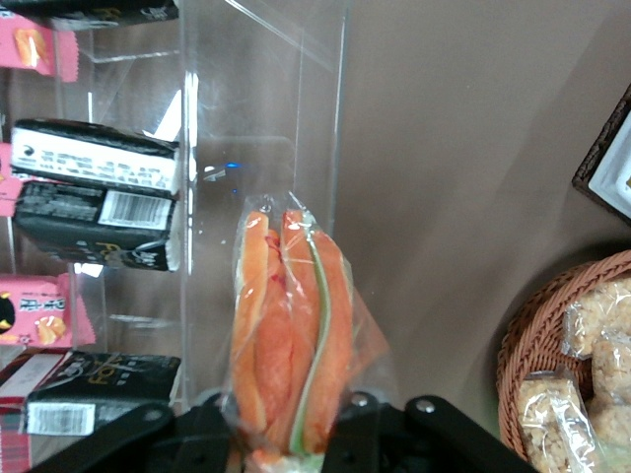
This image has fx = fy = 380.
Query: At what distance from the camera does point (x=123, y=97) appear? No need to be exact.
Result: 31 cm
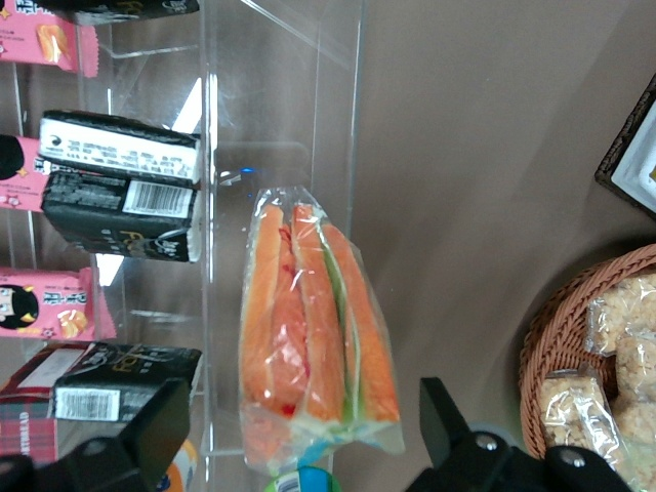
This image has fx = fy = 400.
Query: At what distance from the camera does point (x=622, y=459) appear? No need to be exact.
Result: 37 cm
